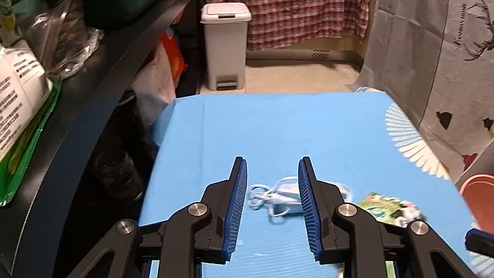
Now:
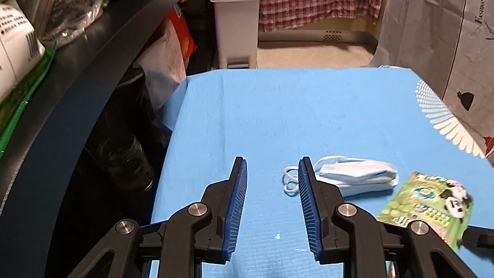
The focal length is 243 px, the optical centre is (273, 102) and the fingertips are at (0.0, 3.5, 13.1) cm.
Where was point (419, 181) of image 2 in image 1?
[373, 201]
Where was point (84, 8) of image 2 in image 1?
[82, 44]
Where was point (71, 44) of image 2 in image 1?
[72, 77]
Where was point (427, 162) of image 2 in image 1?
[386, 183]
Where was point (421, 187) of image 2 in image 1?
[373, 207]
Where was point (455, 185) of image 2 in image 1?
[408, 206]
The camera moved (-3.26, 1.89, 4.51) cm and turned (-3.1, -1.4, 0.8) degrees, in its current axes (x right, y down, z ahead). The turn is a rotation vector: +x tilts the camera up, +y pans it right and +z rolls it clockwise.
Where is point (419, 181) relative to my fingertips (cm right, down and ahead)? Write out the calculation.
In image 1: (373, 201)
Lens distortion: too large to triangulate
Depth by eye ~ 24.0 cm
Right of the camera ~ 17.4 cm
Down from the camera ~ 9.4 cm
From the fingertips = (right, down, depth) - fingertips = (17.4, 9.4, 24.0) - (0.0, 3.5, 13.1) = (17.4, 5.9, 10.9) cm
If I closed now, would that point be between the fingertips? no
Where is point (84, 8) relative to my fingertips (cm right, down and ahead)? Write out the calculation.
In image 1: (82, 44)
Lens distortion: too large to triangulate
Depth by eye ~ 19.6 cm
Right of the camera ~ -21.4 cm
Down from the camera ~ -10.6 cm
From the fingertips = (right, down, depth) - fingertips = (-21.4, -10.6, 19.6) - (0.0, 3.5, 13.1) = (-21.4, -14.1, 6.5) cm
If I closed now, would that point be between the fingertips? no
